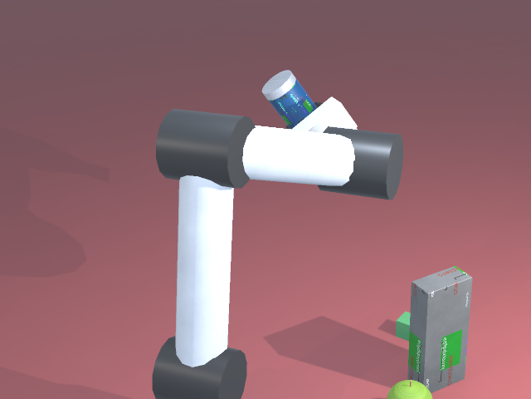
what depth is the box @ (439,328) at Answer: 1.24 metres
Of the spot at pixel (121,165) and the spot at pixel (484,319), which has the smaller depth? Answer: The spot at pixel (484,319)
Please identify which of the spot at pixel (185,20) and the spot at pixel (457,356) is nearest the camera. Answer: The spot at pixel (457,356)
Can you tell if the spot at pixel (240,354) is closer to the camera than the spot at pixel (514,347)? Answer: Yes
